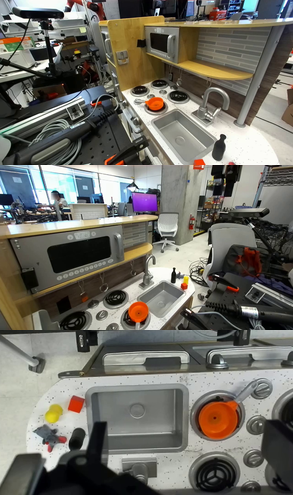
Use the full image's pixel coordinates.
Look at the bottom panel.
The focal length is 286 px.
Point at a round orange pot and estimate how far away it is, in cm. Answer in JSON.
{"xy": [219, 424], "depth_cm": 68.8}
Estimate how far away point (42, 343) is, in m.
1.23
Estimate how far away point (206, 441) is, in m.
0.73
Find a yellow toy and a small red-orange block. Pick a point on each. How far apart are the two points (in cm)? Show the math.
Yellow toy: at (53, 413), depth ≈ 70.3 cm
Small red-orange block: at (77, 404), depth ≈ 66.1 cm
Gap in the image plane ≈ 7.0 cm
Depth gap = 70.3 - 66.1 = 4.2 cm
Distance = sqrt(gap in the image plane^2 + depth gap^2) = sqrt(7.0^2 + 4.2^2) = 8.2 cm
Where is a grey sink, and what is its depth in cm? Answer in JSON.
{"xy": [138, 413], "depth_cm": 79.1}
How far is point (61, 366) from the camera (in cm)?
125.9
